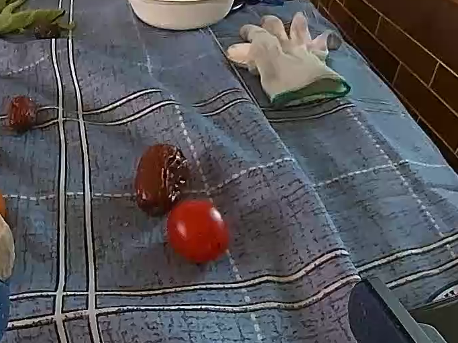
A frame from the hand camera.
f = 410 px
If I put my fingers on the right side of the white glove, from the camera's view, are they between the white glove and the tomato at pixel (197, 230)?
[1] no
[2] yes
1
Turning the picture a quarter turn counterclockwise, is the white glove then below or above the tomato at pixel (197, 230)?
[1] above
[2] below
1
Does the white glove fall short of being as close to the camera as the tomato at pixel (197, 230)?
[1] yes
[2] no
1
